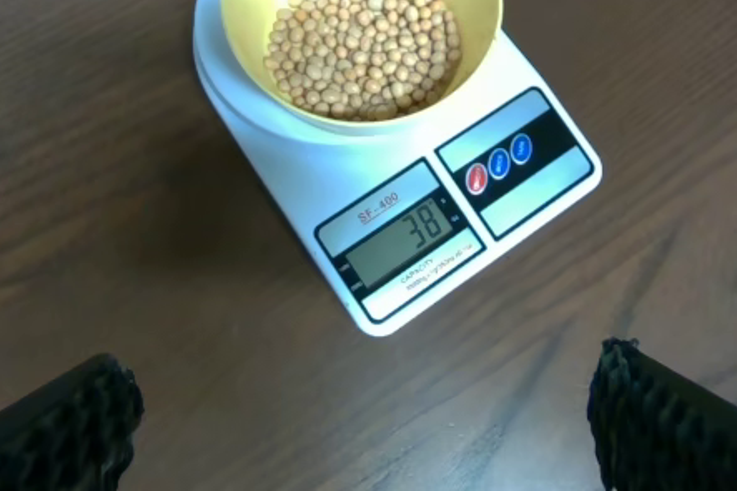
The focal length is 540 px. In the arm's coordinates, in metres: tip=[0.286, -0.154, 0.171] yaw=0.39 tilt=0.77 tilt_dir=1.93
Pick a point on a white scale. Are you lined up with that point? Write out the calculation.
White scale: pixel (415, 202)
Going straight down, the gripper lands at: (352, 373)
Gap right in the picture ~ 0.030 m
Gap up in the picture ~ 0.082 m
Picture right, in the arm's axes = (cos(yaw), sin(yaw)) = (cos(0.39), sin(0.39)) = (0.925, 0.380)
Picture up, in the arm's axes = (-sin(yaw), cos(yaw)) = (-0.380, 0.925)
Move = gap right * picture right + gap up * picture up = 0.030 * (0.925, 0.380) + 0.082 * (-0.380, 0.925) = (-0.003, 0.087) m
New position = tip + move = (0.286, -0.154) + (-0.003, 0.087) = (0.283, -0.067) m
Length of the move = sqrt((-0.003)**2 + 0.087**2) = 0.087 m
Lined up (within 0.02 m)? 0.087 >= 0.02, so no
